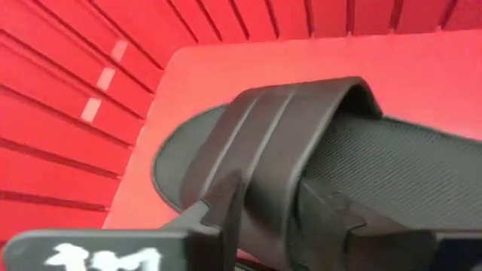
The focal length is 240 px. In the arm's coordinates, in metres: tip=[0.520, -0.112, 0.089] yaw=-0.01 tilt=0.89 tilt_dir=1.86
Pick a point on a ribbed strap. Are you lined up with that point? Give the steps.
Ribbed strap: at (290, 143)
Spot straight below the gripper: (265, 177)
Error right in the picture ≈ 0.013 m
Error up in the picture ≈ 0.014 m
Picture right, in the arm's axes = (cos(yaw), sin(yaw)) = (cos(-0.01), sin(-0.01)) = (1.000, -0.010)
Picture up, in the arm's axes = (-sin(yaw), cos(yaw)) = (0.010, 1.000)
Move = error right * picture right + error up * picture up = 0.013 * (1.000, -0.010) + 0.014 * (0.010, 1.000) = (0.013, 0.014) m
New position = tip + move = (0.520, -0.112) + (0.013, 0.014) = (0.533, -0.098) m
Length of the move = sqrt(0.013^2 + 0.014^2) = 0.019 m
Lined up (within 0.02 m)? 0.019 < 0.02, so yes
